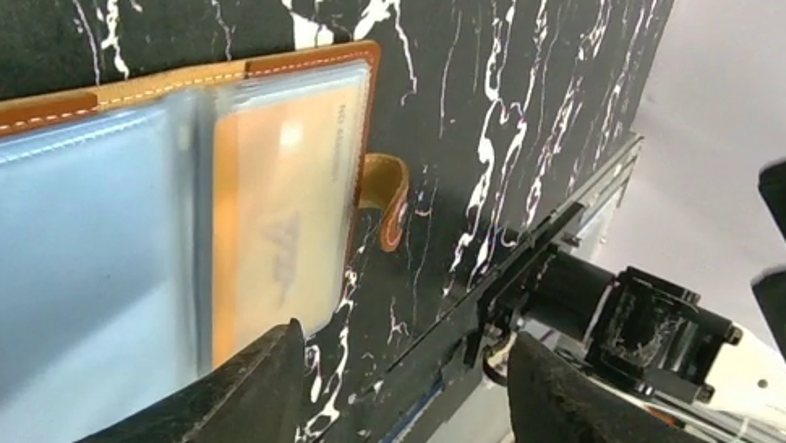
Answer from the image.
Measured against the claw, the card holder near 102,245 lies left.
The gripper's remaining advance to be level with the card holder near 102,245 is 7 millimeters.
